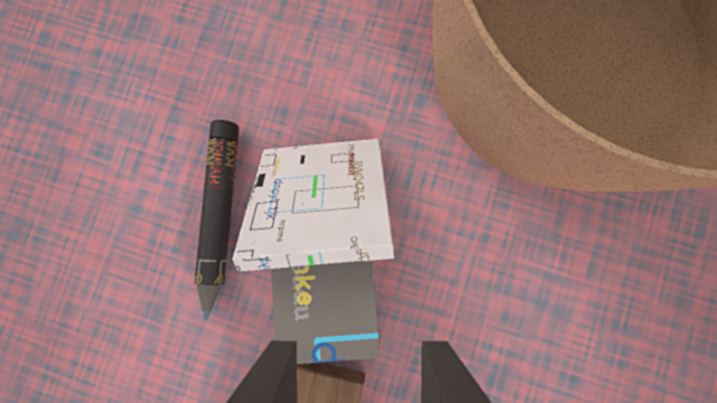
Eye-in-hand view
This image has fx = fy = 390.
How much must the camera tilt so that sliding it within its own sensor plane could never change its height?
6 degrees

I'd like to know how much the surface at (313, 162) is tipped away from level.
44 degrees

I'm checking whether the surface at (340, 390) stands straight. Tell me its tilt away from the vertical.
90 degrees

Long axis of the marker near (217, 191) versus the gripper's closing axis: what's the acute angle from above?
86 degrees

